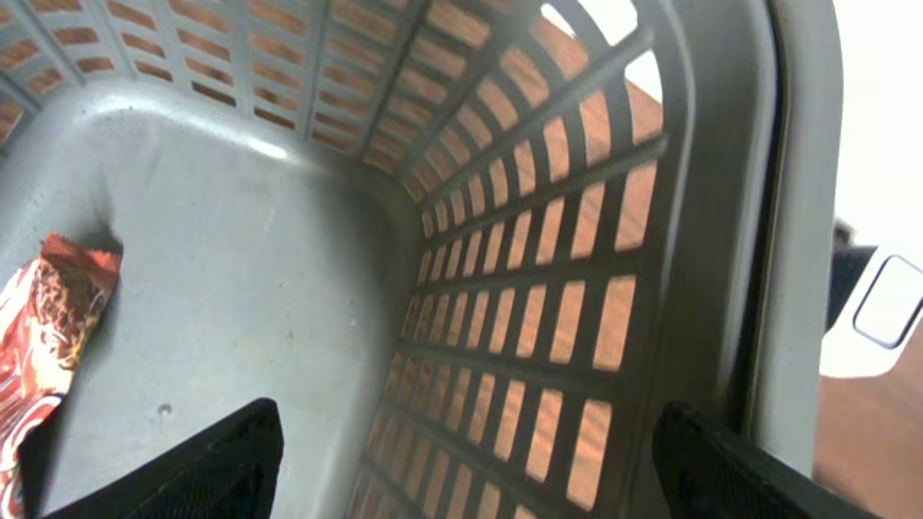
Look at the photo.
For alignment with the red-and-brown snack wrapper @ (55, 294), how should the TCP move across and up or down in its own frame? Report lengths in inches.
left: 8.1 in; down: 1.8 in
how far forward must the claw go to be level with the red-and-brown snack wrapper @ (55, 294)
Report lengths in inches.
5.1 in
